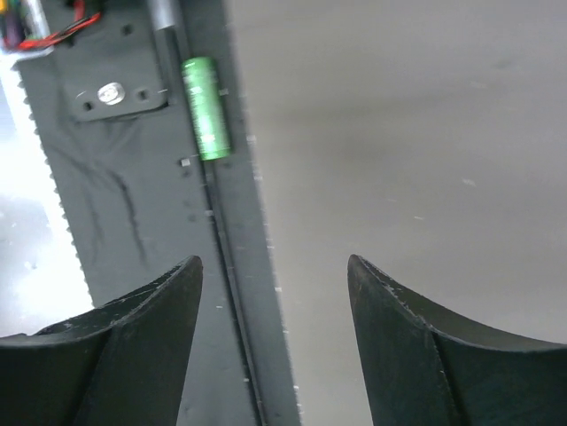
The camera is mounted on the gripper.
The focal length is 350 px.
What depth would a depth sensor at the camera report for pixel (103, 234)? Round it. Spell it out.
twenty-seven centimetres
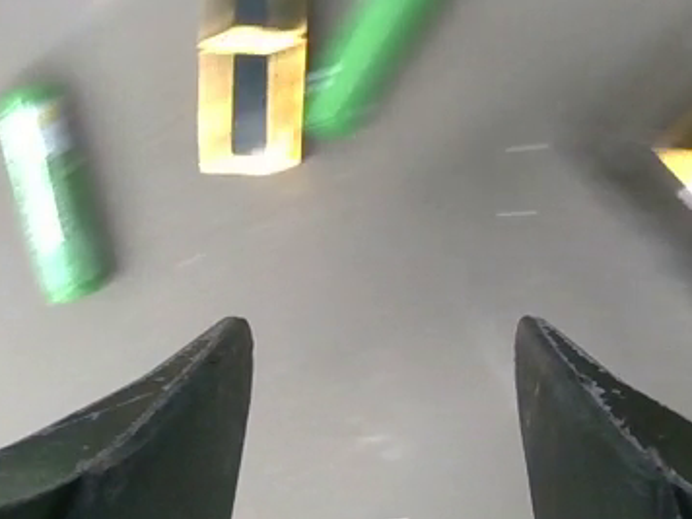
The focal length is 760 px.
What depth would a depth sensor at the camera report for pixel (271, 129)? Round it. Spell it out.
twenty-three centimetres
